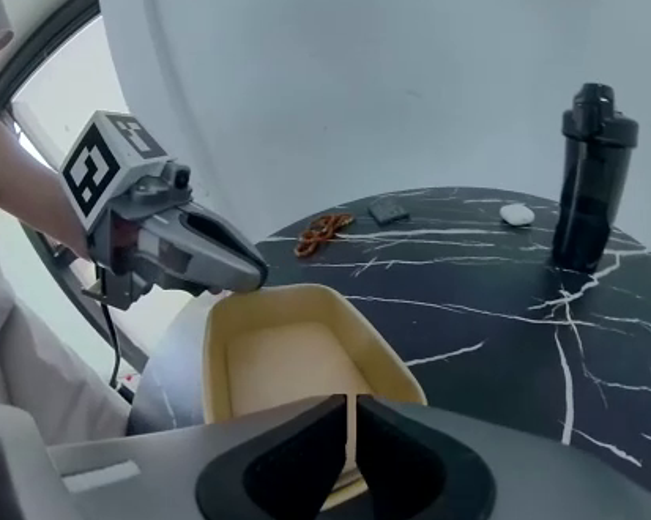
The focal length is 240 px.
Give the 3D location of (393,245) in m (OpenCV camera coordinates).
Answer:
(0.112, -0.026, 0.383)

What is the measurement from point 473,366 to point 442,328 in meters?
0.05

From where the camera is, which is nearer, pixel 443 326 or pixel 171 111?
pixel 443 326

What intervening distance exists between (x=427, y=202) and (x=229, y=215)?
492mm

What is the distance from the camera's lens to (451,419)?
0.226ft

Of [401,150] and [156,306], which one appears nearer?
[401,150]

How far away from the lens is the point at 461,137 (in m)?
0.56

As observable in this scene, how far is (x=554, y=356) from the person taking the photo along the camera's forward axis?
0.475 ft

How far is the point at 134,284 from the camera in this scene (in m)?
0.19

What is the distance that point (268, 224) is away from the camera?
0.64m

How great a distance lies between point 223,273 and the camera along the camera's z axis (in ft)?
0.60

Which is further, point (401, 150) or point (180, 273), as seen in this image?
point (401, 150)

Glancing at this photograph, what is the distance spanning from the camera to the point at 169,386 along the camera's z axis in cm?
25.3

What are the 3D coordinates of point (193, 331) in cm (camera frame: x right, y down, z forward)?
(-20.8, 10.8, 34.0)

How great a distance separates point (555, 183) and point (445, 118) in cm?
48.3

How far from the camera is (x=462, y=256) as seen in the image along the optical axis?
30.6 centimetres

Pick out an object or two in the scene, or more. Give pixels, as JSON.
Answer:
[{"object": "black bottle", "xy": [591, 174]}, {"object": "container", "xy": [278, 355]}]

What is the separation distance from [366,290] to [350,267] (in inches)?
2.69
